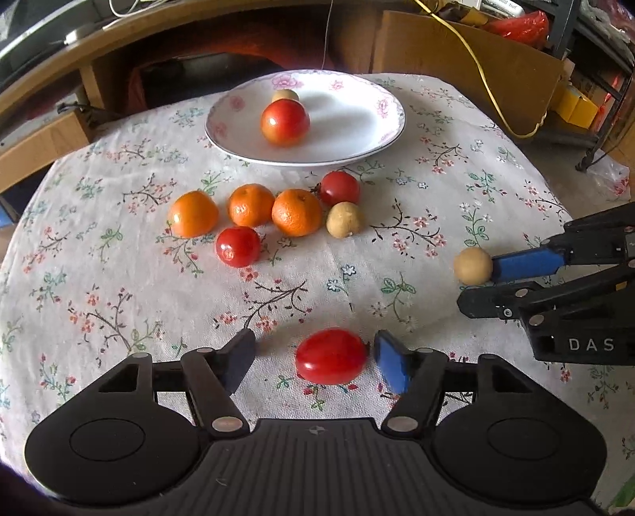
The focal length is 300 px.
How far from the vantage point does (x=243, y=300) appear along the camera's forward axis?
0.178 m

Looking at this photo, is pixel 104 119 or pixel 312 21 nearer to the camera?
pixel 104 119

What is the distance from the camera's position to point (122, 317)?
0.164 meters

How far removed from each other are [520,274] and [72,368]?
298mm

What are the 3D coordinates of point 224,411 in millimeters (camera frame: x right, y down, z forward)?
(-23, 35, 65)

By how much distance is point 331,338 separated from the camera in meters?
0.138

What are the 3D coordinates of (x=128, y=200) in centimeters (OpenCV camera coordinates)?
(-16.6, -6.0, 22.0)

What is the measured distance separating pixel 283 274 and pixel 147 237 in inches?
4.39

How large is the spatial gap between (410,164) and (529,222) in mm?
120

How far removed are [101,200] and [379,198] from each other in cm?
25.1

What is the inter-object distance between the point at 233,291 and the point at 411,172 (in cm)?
17.6

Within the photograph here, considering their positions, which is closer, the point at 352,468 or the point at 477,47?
the point at 352,468

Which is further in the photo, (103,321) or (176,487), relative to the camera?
(103,321)

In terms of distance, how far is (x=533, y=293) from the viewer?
116mm

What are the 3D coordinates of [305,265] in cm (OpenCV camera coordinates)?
(-0.7, -0.2, 19.2)

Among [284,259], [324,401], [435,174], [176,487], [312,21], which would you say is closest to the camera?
[176,487]

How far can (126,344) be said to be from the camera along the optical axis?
15.5 cm

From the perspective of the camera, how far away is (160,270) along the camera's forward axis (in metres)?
0.186

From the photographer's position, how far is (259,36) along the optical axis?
1.123ft

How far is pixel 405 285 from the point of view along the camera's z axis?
185 millimetres

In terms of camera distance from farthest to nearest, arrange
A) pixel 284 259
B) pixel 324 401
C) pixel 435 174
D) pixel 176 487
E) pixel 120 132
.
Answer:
pixel 120 132, pixel 435 174, pixel 284 259, pixel 324 401, pixel 176 487

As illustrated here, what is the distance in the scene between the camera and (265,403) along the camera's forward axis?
0.477 feet

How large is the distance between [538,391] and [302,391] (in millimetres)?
118
